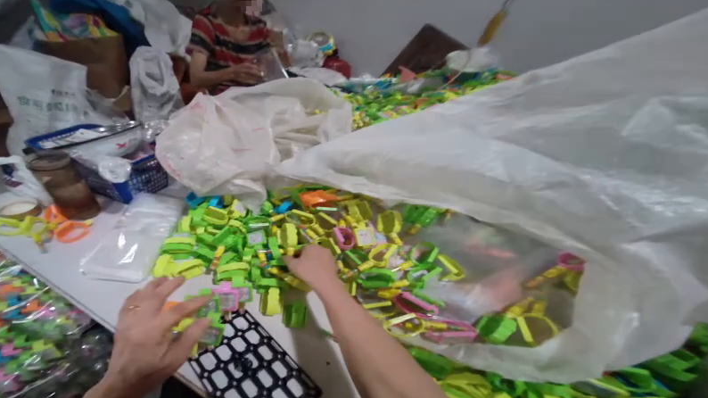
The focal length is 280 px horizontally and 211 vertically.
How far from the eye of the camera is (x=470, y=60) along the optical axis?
147.0cm

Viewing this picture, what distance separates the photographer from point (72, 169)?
403 mm

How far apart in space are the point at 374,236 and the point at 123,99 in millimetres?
1864

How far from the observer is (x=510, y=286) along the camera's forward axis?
0.466 meters

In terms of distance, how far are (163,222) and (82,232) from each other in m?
0.156

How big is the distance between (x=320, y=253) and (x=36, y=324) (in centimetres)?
52.5

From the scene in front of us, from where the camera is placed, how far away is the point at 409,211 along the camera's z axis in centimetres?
58.8

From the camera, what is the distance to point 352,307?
32.0cm

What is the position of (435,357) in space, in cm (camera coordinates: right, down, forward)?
(11.4, 29.4, 39.5)

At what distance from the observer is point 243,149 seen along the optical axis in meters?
0.530

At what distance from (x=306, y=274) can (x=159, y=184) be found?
0.500 m

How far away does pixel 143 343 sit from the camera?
0.572 ft

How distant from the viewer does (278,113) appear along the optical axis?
0.699 meters

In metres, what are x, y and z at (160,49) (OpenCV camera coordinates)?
(-1.090, -1.138, 1.551)

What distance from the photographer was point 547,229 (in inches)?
16.76

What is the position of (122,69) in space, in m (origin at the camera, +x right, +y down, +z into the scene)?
(-1.270, -0.976, 1.427)
